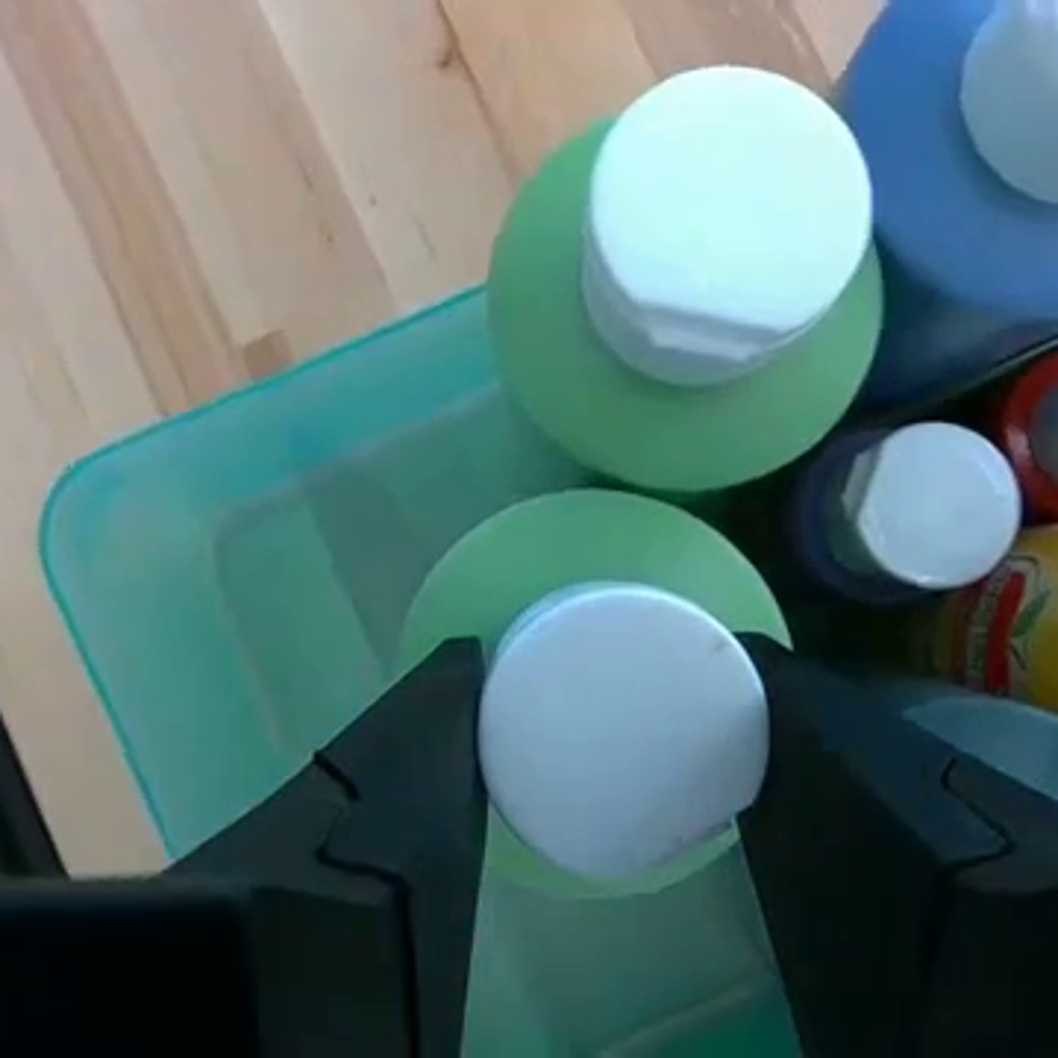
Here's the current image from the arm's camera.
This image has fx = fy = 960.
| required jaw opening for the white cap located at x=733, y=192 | 2.6 cm |
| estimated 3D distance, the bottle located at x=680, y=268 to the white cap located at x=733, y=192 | 0.9 cm |
